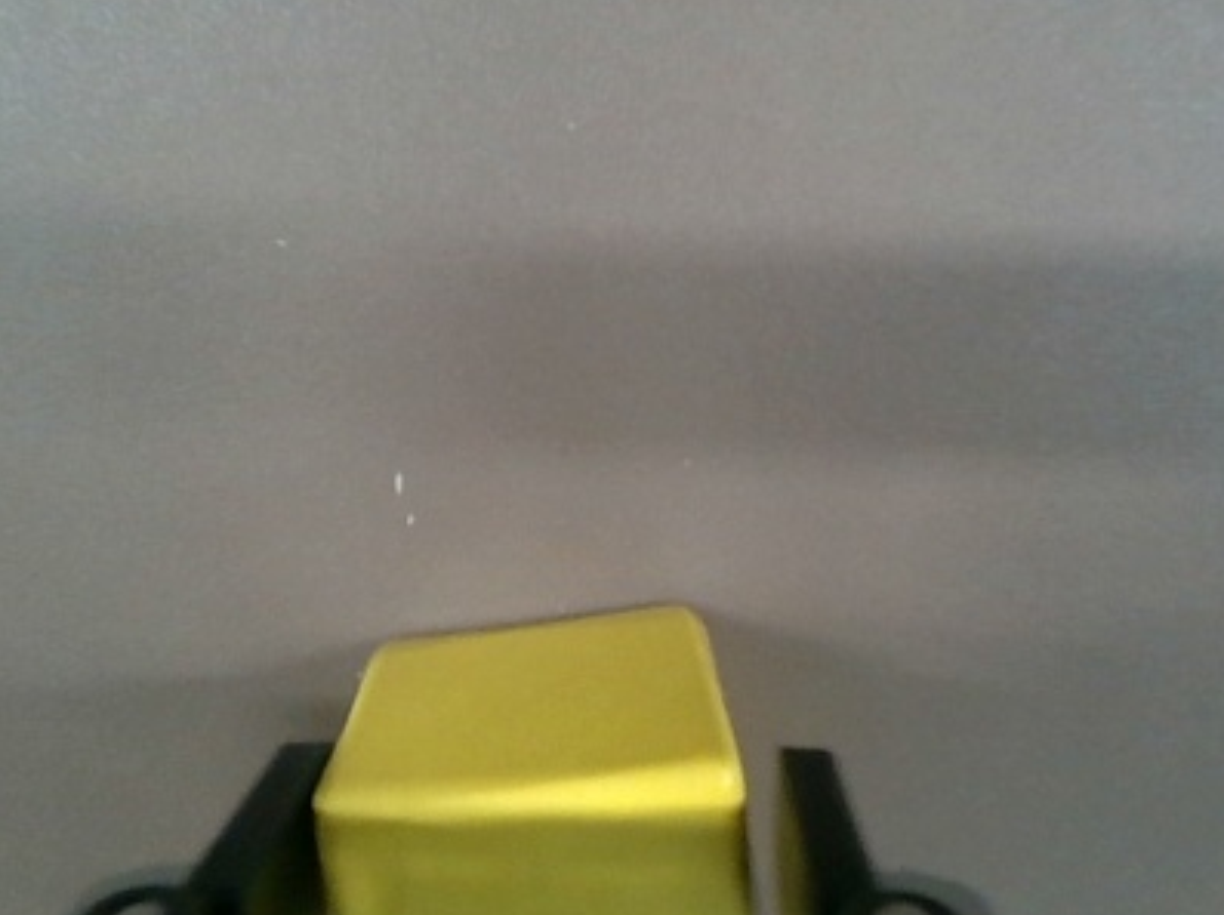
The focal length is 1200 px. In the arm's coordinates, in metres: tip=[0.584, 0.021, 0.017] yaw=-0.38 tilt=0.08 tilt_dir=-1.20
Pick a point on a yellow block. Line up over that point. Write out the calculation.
Yellow block: at (538, 817)
Where the gripper would land: (564, 811)
Error right in the image ≈ -0.003 m
Error up in the image ≈ 0.013 m
Image right, in the arm's axes = (cos(yaw), sin(yaw)) = (cos(-0.38), sin(-0.38)) = (0.929, -0.371)
Image up, in the arm's axes = (-sin(yaw), cos(yaw)) = (0.371, 0.929)
Move = error right × image right + error up × image up = -0.003 × (0.929, -0.371) + 0.013 × (0.371, 0.929) = (0.002, 0.013) m
Goal = tip + move = (0.584, 0.021) + (0.002, 0.013) = (0.586, 0.034) m
Distance to move = √(0.002² + 0.013²) = 0.013 m
Lined up before the move (within 0.02 m)? 0.013 < 0.02, so yes
